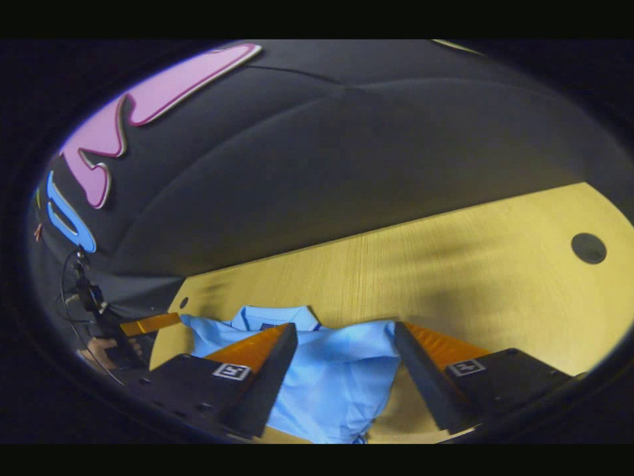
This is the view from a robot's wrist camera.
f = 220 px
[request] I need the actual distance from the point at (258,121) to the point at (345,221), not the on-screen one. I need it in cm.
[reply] 20.6 centimeters.
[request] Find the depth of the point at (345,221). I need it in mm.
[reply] 321 millimeters.
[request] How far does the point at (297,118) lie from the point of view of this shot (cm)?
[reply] 17.7 centimeters.
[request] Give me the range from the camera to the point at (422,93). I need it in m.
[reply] 0.135 meters.
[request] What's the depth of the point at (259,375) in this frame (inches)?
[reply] 2.9 inches.
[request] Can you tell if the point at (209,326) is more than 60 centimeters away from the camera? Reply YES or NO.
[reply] NO.
